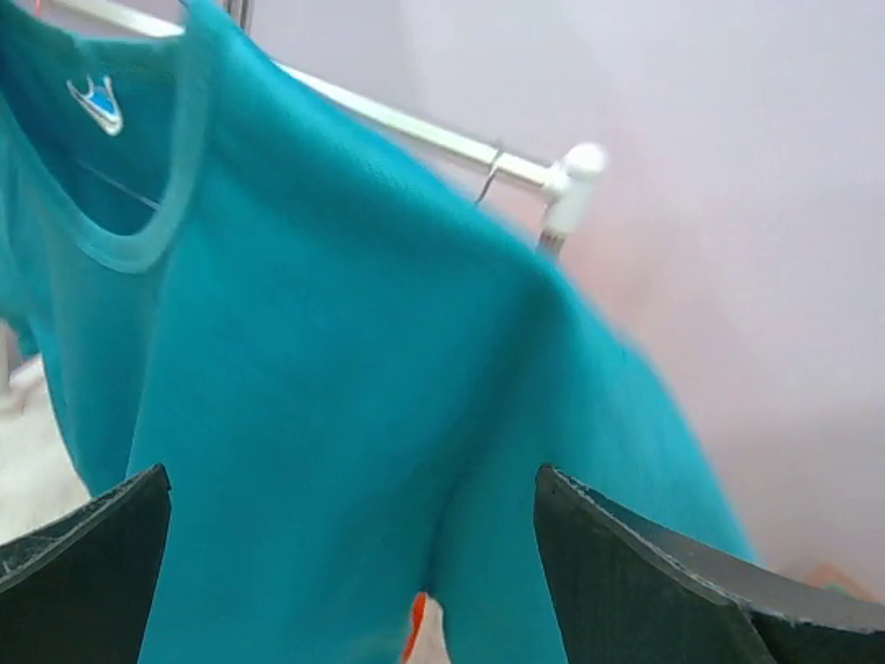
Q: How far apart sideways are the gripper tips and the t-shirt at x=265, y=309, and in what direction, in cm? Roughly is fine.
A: Left: 3cm.
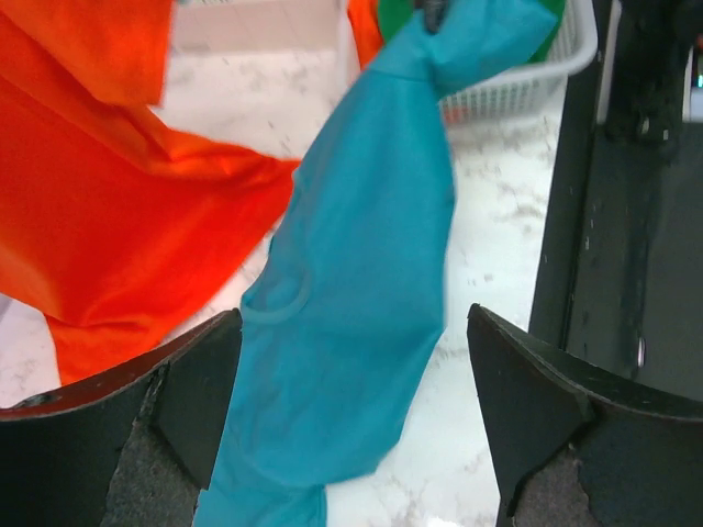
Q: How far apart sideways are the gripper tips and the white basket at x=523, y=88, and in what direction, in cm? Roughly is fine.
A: Right: 18cm.
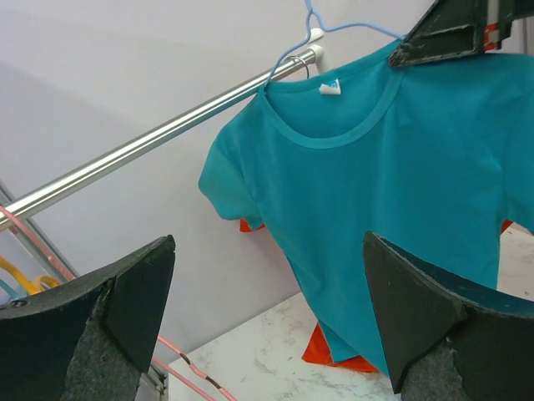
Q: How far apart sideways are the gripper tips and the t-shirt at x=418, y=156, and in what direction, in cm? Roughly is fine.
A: Right: 16cm.
